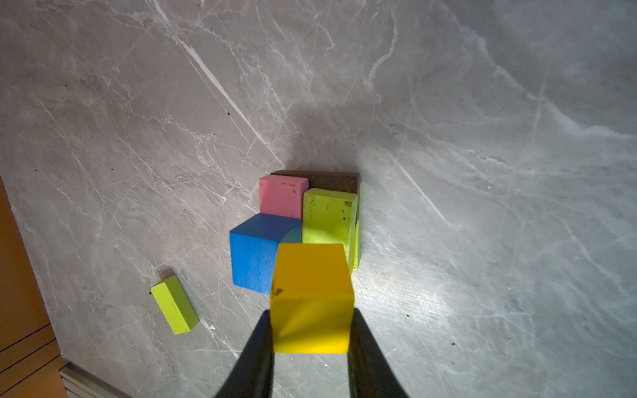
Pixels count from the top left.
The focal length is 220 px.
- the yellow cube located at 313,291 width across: 3 centimetres
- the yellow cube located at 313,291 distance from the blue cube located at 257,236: 4 centimetres
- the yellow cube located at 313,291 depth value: 8 centimetres
